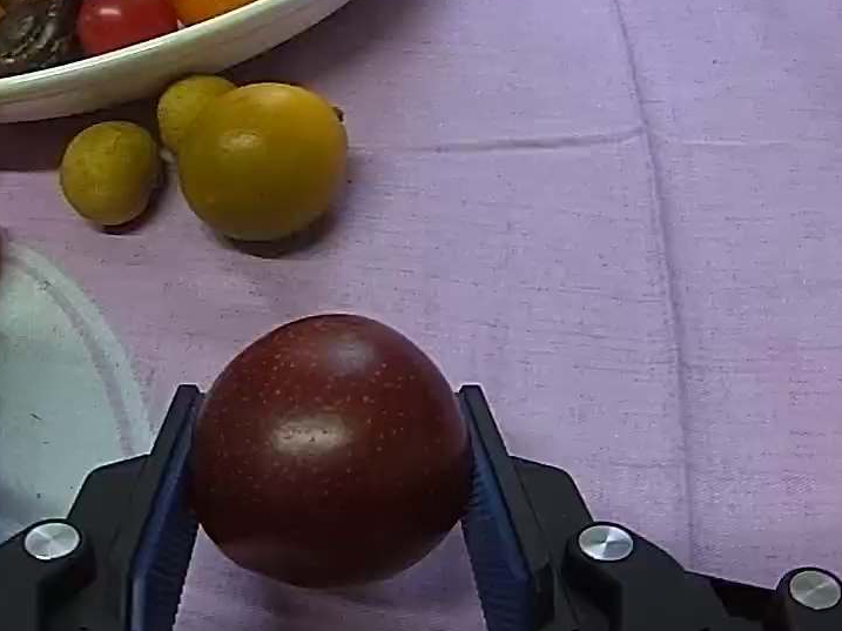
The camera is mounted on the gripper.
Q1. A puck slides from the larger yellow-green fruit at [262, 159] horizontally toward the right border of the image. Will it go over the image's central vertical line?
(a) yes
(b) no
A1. (a) yes

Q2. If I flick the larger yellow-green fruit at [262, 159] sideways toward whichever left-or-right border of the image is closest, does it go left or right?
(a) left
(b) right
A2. (a) left

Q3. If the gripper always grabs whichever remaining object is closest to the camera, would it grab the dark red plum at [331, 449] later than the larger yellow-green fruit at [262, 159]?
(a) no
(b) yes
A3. (a) no

